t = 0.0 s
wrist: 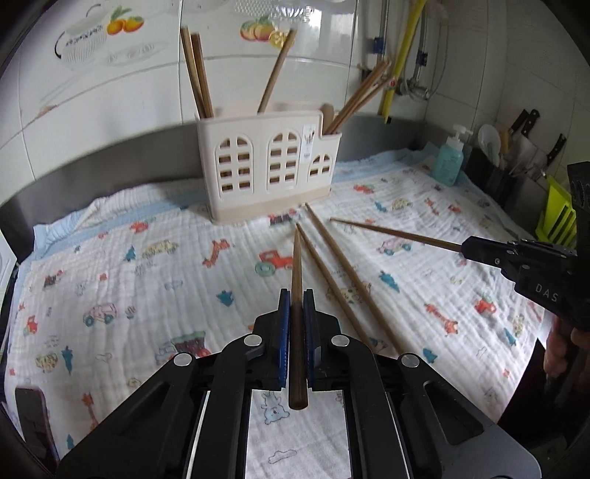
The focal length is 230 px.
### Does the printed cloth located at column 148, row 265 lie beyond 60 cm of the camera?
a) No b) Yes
a

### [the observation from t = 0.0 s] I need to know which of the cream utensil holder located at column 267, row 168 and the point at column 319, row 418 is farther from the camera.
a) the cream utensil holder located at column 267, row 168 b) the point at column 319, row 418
a

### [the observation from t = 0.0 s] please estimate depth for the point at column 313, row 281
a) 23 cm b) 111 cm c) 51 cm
a

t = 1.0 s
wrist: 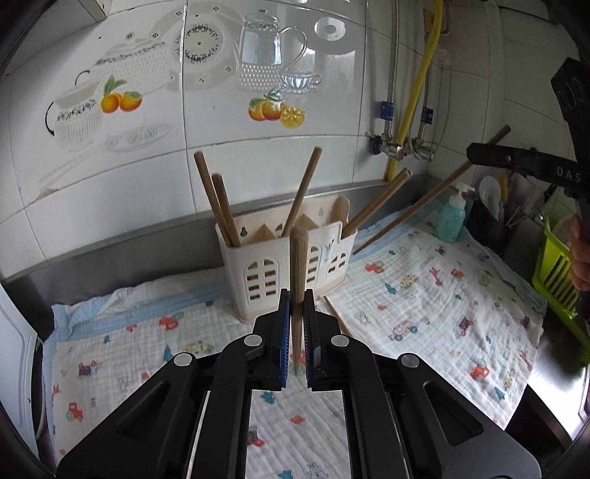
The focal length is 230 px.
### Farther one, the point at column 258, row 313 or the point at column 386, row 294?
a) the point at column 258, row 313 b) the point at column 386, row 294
b

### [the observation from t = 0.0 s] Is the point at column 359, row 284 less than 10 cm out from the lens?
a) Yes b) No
b

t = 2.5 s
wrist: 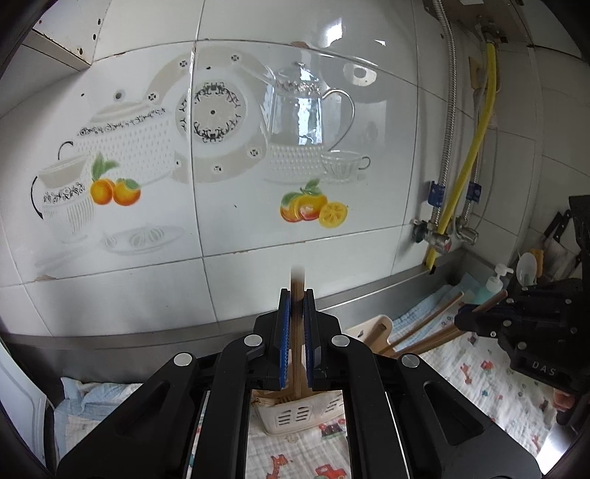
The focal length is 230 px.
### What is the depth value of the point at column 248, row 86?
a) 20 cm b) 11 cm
a

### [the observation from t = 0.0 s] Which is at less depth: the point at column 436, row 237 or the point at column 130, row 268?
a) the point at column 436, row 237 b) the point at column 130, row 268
b

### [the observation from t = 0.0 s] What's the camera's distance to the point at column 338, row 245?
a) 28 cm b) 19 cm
a

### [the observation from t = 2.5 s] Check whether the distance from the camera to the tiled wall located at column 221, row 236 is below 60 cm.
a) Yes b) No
a

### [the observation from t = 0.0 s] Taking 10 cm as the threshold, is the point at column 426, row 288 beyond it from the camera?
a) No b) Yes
b

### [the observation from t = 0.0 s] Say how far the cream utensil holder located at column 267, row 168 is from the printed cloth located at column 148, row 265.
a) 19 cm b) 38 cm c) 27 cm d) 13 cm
a

